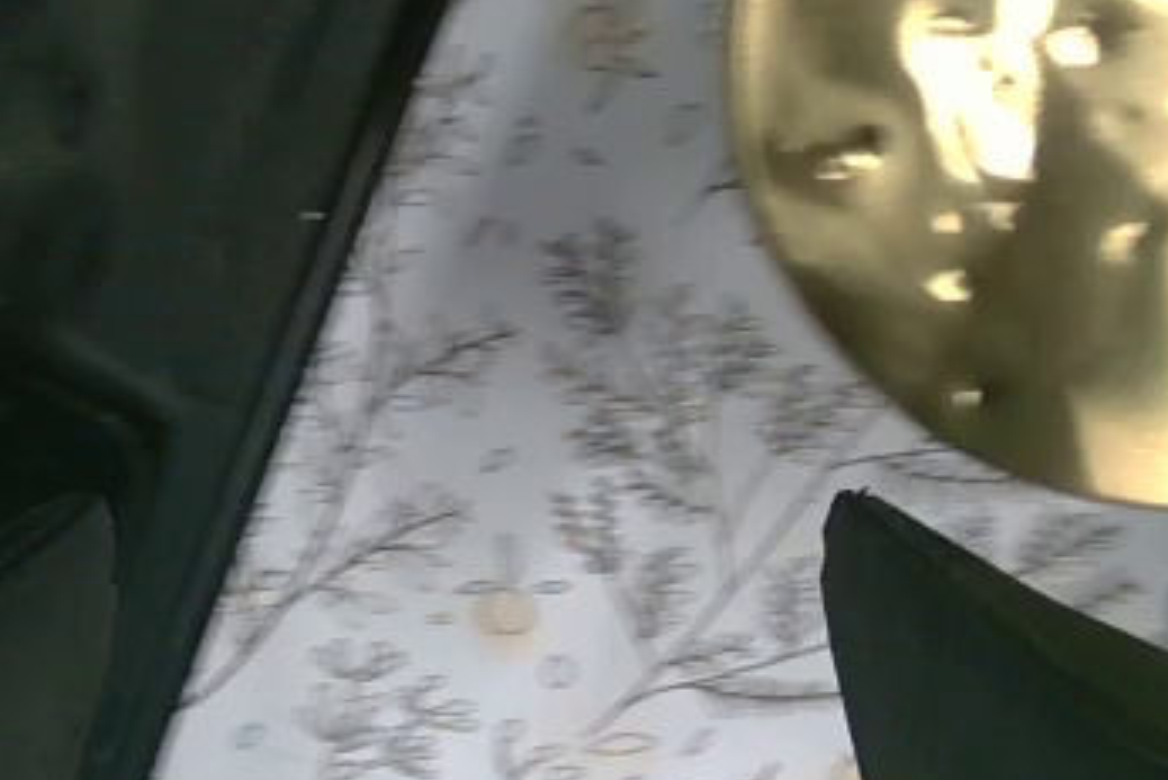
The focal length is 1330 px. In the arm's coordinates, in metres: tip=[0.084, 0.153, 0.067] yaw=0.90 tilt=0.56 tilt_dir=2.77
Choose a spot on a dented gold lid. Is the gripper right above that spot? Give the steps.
Dented gold lid: pixel (1142, 69)
Going straight down, the gripper lands at: (543, 354)
Error right in the picture ≈ 0.059 m
Error up in the picture ≈ 0.054 m
Picture right, in the arm's axes = (cos(yaw), sin(yaw)) = (cos(0.90), sin(0.90)) = (0.622, 0.783)
Picture up, in the arm's axes = (-sin(yaw), cos(yaw)) = (-0.783, 0.622)
Move = error right · picture right + error up · picture up = 0.059 · (0.622, 0.783) + 0.054 · (-0.783, 0.622) = (-0.006, 0.080) m
Goal = tip + move = (0.084, 0.153) + (-0.006, 0.080) = (0.078, 0.233) m
Distance to move = √((-0.006)² + 0.080²) = 0.080 m
Lined up (within 0.02 m)? 0.080 ≥ 0.02, so no
